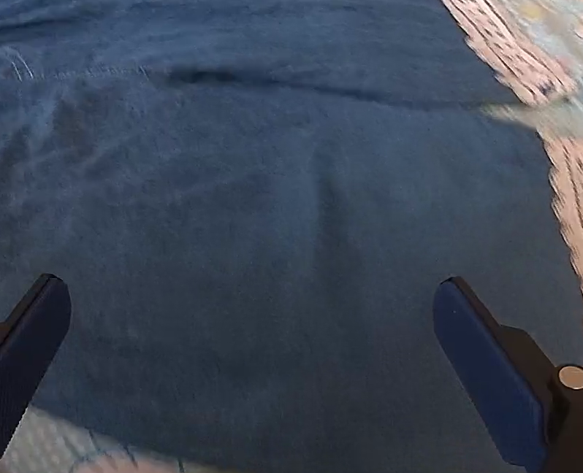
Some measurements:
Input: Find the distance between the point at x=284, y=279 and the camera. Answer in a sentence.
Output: The image puts the point at x=284, y=279 at a depth of 18.3 cm.
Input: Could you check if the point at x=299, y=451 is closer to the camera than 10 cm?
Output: no
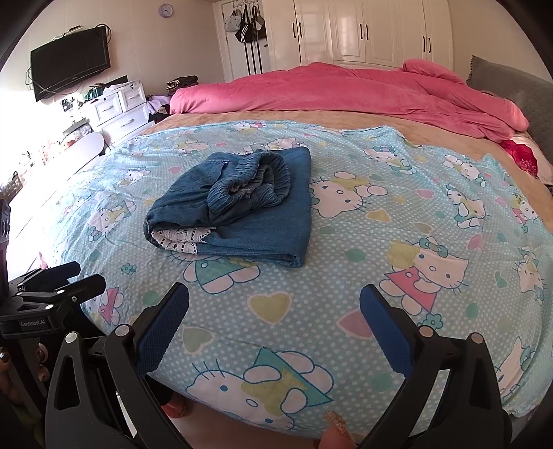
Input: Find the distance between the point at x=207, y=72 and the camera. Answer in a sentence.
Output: The image puts the point at x=207, y=72 at a depth of 241.4 cm.
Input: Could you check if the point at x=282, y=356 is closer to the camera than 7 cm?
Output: no
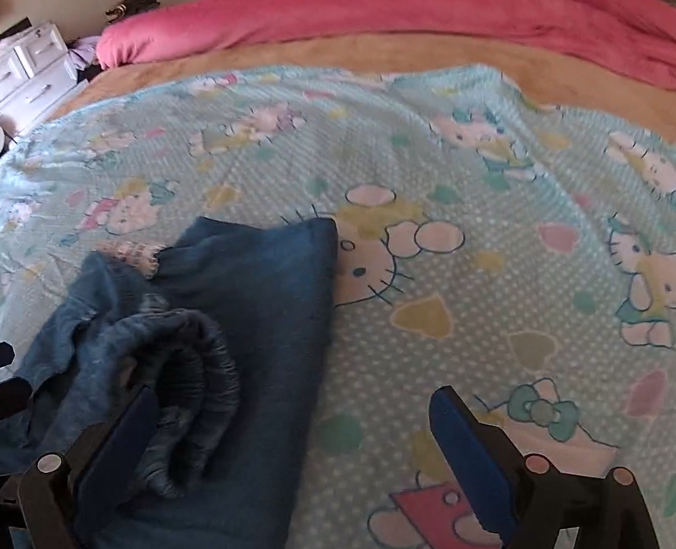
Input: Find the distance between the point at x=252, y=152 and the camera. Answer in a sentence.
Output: The image puts the point at x=252, y=152 at a depth of 30.7 cm.
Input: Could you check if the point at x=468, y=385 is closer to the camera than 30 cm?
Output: yes
